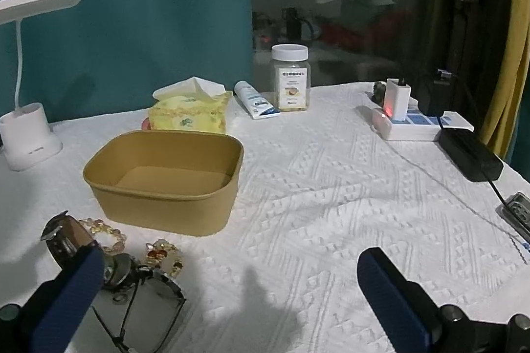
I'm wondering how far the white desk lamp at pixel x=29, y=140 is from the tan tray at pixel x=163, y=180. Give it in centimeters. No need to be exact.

27

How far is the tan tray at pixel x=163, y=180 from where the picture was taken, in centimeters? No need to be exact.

36

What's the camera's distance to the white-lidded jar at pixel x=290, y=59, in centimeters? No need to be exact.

48

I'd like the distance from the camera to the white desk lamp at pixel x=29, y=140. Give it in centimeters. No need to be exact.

43

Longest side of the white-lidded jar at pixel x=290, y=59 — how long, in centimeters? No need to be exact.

12

